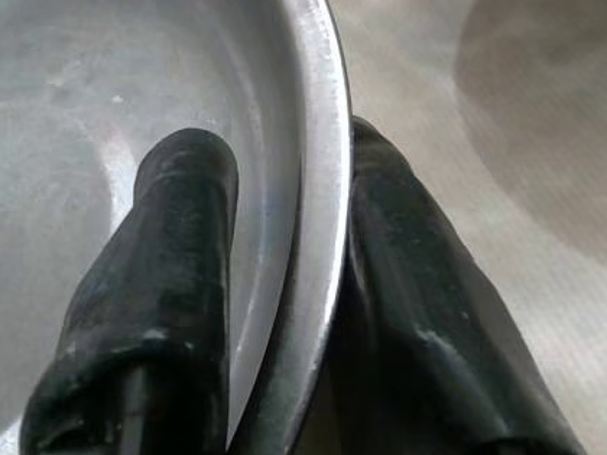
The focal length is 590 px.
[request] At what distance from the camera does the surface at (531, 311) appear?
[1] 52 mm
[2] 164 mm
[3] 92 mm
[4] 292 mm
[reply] 3
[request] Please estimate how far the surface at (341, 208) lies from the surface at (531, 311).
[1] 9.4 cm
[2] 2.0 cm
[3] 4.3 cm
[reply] 3
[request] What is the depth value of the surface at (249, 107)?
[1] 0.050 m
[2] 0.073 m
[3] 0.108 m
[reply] 3
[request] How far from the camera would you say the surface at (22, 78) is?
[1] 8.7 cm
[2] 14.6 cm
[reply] 2
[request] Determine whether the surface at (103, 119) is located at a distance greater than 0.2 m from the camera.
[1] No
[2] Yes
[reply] 1
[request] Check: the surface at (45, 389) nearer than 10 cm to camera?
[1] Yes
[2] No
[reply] 1
